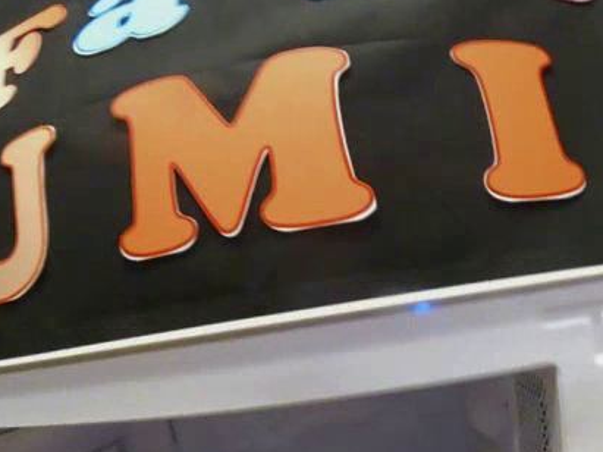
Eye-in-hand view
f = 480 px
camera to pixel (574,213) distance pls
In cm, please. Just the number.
56.3
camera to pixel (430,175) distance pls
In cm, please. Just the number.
59.6
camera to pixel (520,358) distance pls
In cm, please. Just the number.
13.3
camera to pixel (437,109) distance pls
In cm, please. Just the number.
61.5
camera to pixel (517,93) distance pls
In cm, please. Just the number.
61.0
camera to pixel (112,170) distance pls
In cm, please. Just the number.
64.6
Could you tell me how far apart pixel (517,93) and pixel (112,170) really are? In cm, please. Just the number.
59.1
